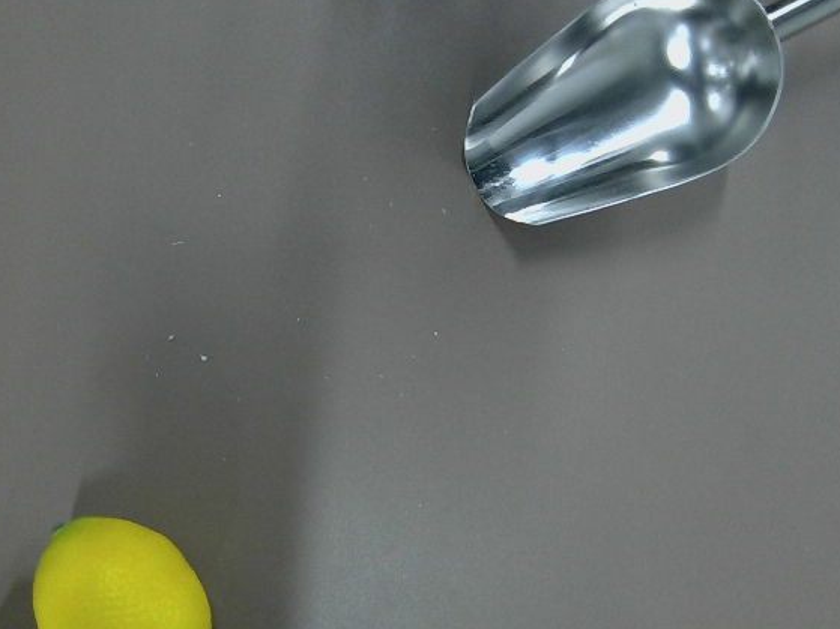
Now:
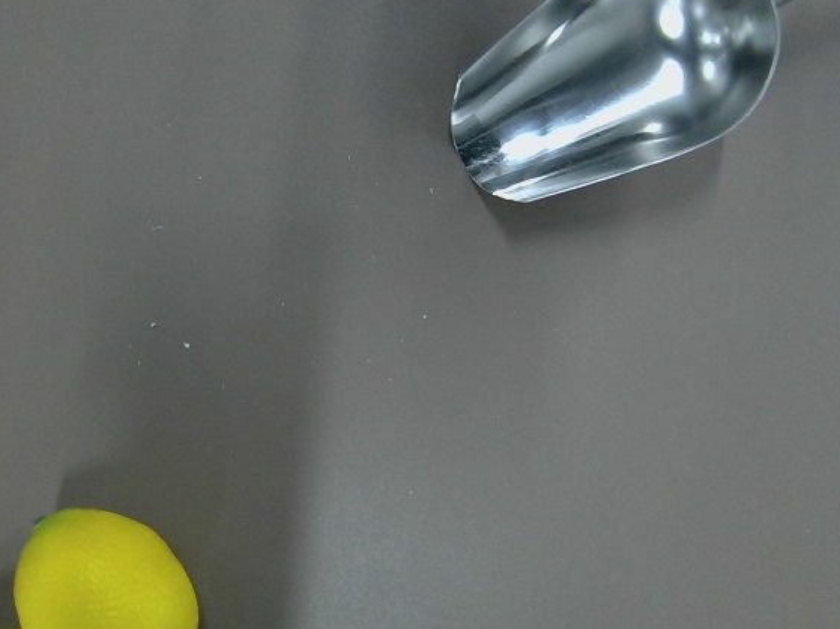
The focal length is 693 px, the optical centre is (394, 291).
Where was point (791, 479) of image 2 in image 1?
[789, 498]
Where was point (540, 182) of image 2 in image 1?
[549, 206]
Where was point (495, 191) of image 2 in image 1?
[505, 213]
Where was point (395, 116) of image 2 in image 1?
[410, 139]
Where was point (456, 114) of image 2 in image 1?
[469, 140]
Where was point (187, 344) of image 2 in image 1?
[203, 357]
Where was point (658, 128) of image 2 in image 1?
[665, 156]
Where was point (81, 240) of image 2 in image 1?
[103, 254]
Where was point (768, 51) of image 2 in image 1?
[772, 84]
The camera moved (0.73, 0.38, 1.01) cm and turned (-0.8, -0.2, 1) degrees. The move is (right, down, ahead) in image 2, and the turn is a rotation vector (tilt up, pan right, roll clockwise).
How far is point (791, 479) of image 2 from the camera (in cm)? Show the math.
In image 1: (789, 498)
Lens distortion: small
With the camera's turn undone = (789, 498) rotated by (0.8, 0.2, -1) degrees = (794, 481)
Parallax in x = 794 - 791 = 3 px, too small to triangulate
Depth: about 34.8 cm
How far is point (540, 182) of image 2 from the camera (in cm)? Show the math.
In image 1: (549, 206)
Lens distortion: small
With the camera's turn undone = (549, 206) rotated by (0.8, 0.2, -1) degrees = (550, 193)
Parallax in y = 193 - 182 = 11 px
Pixels from centre = 193 - 291 = -98 px
Depth = (focal length * move down - pixels from centre * move ahead) / parallax = (693 * 0.38 - (-98) * 1.01) / 11 = (263.34 - (-98.98)) / 11 = 362.32 / 11 = 32.9 cm
